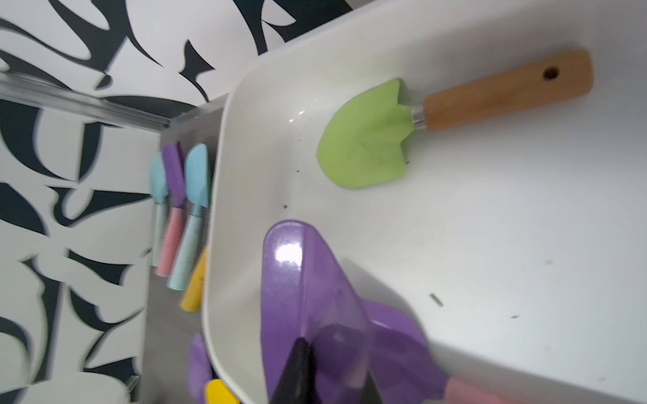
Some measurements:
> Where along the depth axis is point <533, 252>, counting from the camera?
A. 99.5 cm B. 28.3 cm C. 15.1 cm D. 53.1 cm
C.
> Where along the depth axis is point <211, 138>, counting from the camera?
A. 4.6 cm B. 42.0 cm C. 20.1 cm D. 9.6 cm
B.
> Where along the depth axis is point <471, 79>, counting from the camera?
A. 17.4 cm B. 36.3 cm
A.
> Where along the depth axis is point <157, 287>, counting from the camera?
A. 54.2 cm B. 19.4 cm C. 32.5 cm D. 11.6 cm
A.
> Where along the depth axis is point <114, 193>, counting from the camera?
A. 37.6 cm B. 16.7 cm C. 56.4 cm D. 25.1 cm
C.
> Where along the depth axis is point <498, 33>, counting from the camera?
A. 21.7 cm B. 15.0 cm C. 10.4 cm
B.
